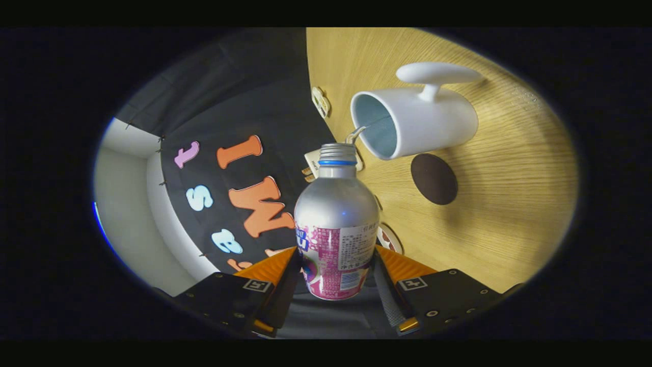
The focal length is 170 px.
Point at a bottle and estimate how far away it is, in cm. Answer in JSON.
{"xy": [336, 208], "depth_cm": 10.2}
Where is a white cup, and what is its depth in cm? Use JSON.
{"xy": [424, 118], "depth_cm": 10.3}
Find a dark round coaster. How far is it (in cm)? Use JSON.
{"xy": [433, 176], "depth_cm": 21.6}
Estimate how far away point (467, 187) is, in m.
0.153
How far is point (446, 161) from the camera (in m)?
0.175
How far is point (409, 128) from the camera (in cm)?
10.7
